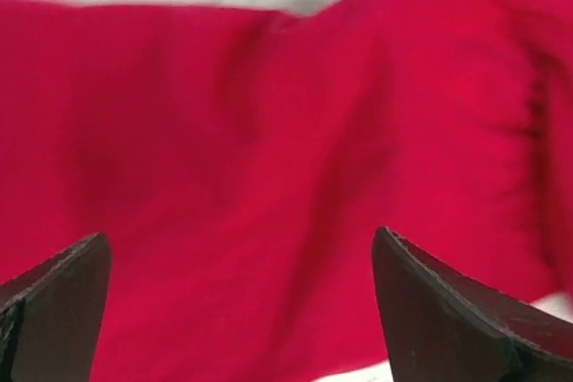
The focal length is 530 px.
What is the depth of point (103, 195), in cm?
21.8
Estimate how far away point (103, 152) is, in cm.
21.7
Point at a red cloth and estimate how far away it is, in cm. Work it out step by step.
Location: (476, 110)
Endpoints: (295, 16), (316, 377)
Span in pixels = sqrt((316 - 295)**2 + (377 - 16)**2) = 362 px
Real span ~ 16.4 cm
Depth = focal length * real span / span in pixels = 530 * 16.4 / 362 = 24.0 cm
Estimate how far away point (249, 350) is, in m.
0.240
